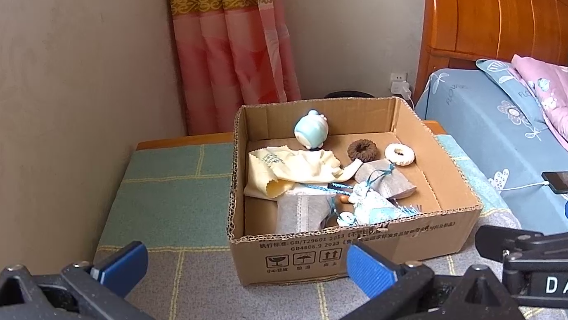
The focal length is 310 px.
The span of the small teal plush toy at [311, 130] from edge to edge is 4.7 centimetres.
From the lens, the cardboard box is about 26.7 centimetres away.
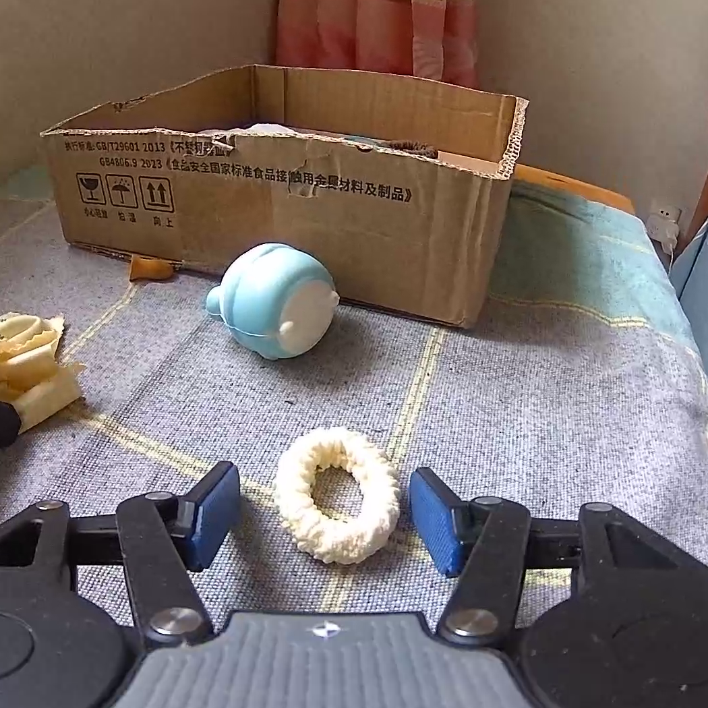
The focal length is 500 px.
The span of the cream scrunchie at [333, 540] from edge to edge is 3.9 centimetres.
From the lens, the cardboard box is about 23.2 centimetres away.
